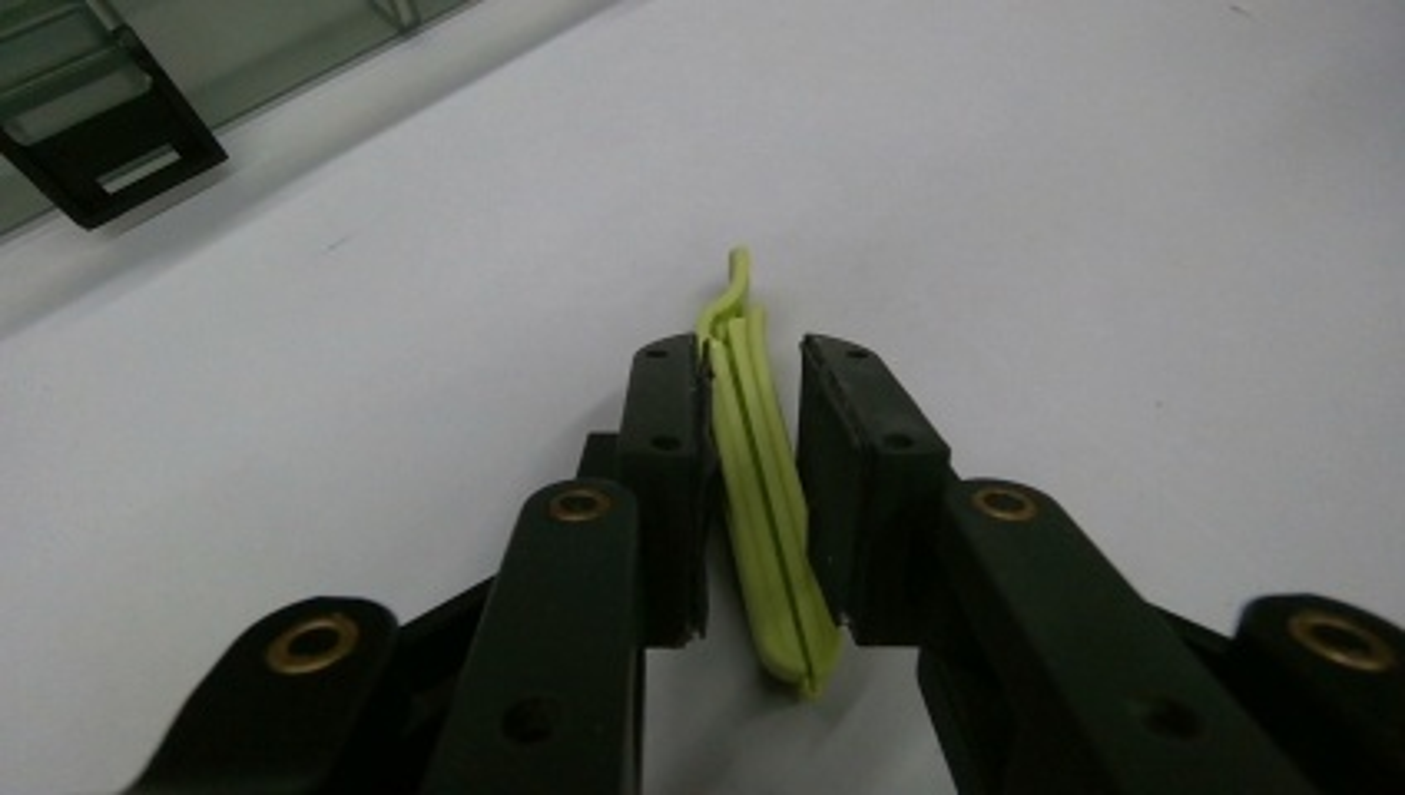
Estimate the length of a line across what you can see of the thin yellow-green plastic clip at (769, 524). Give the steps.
Physical size ≈ 6.1 cm
Edge pixels: (717, 298), (810, 698)
Apparent size = sqrt((810 - 717)^2 + (698 - 298)^2) = 411 px
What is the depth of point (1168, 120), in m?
0.149
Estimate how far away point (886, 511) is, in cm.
7.3
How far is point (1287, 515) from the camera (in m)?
0.110
